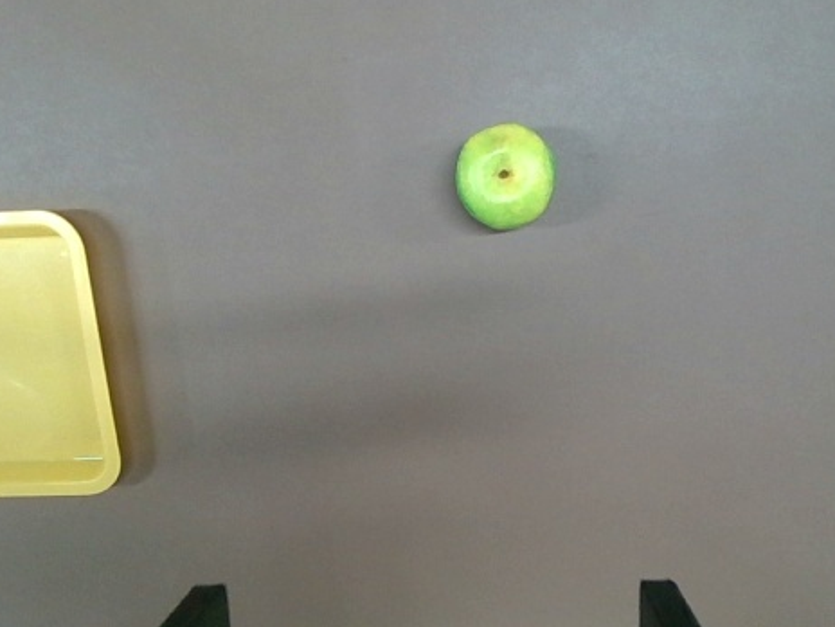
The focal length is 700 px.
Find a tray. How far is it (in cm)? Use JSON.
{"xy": [6, 411], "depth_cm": 66.4}
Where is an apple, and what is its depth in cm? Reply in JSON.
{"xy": [506, 168], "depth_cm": 52.4}
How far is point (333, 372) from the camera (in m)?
0.64
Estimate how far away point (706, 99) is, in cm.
56.6
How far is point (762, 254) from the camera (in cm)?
59.3
